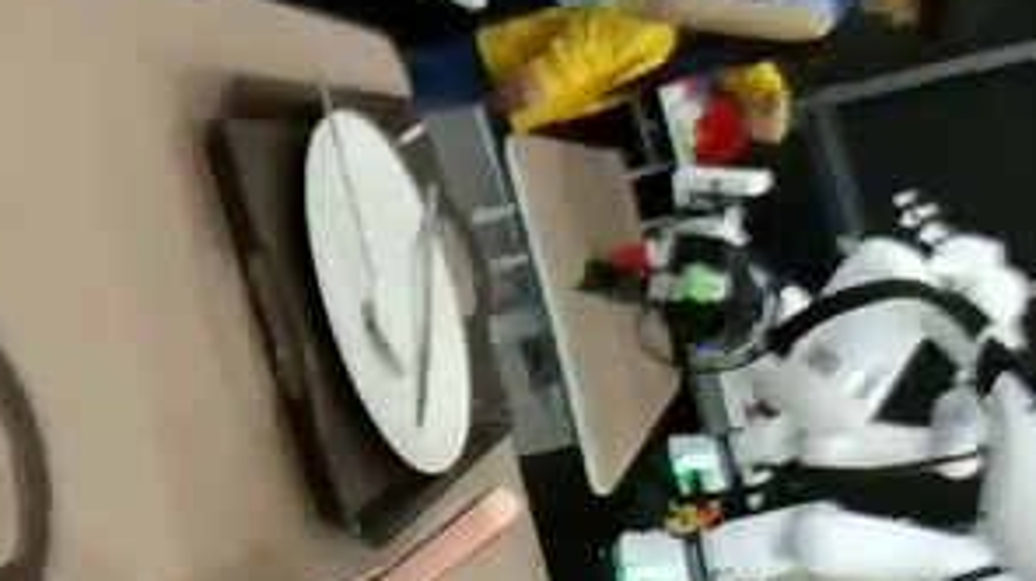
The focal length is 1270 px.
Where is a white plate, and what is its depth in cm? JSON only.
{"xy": [365, 208], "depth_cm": 87.7}
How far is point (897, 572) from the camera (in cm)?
187.3
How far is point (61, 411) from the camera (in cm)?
52.3
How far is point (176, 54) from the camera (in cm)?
68.6
